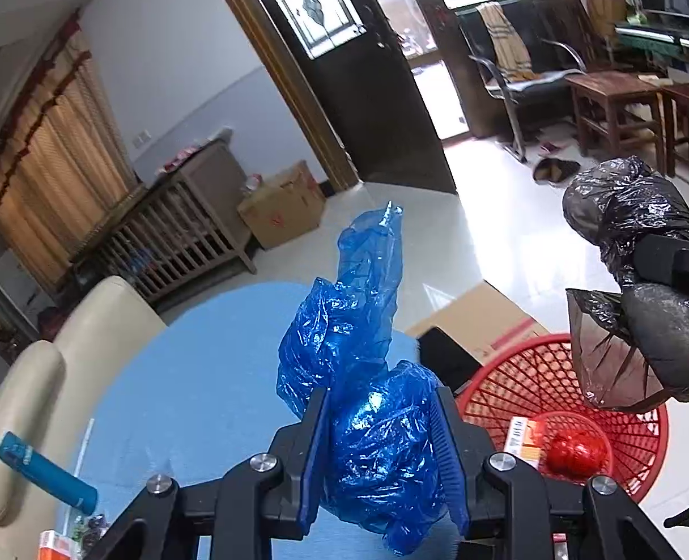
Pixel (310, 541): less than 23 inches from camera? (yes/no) yes
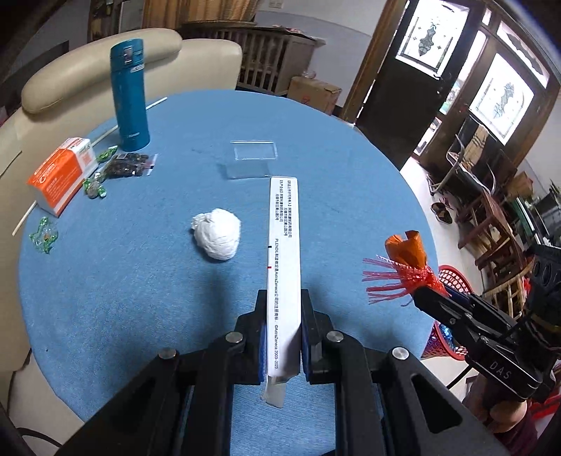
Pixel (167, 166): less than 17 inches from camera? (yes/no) yes
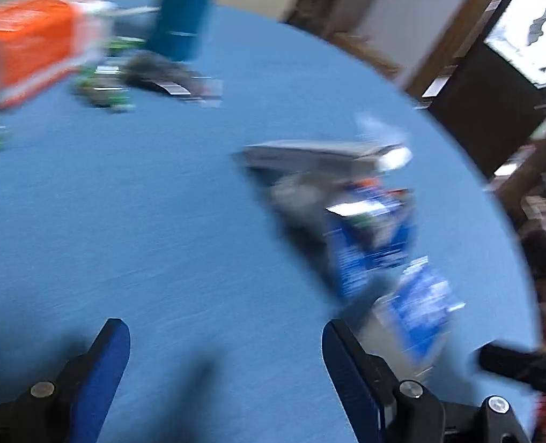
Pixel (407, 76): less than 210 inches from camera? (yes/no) yes
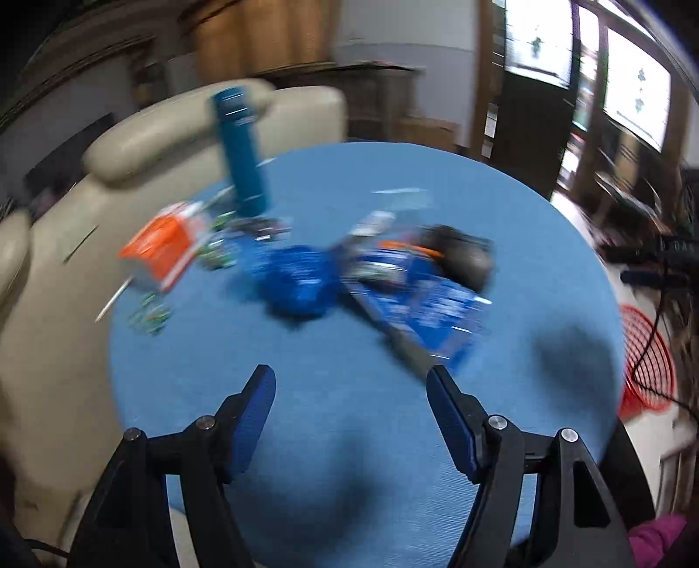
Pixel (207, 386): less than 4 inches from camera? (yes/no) no
